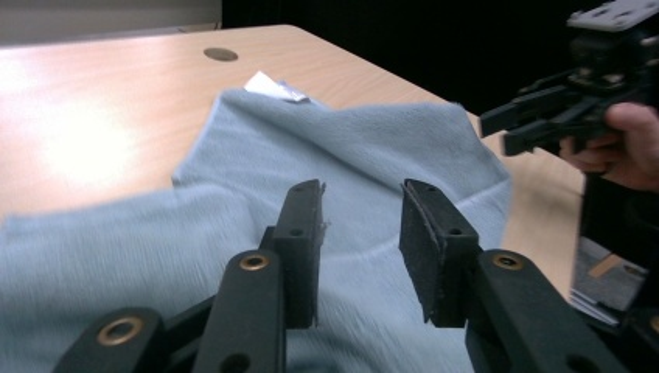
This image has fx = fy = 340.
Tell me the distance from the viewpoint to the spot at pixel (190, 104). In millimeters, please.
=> 381
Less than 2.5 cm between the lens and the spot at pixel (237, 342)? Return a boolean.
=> false
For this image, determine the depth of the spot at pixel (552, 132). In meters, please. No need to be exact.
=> 0.30
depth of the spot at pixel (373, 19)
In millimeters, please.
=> 1057
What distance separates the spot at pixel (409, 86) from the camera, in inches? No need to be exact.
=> 24
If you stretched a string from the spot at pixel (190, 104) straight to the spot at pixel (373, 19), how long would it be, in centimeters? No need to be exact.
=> 86
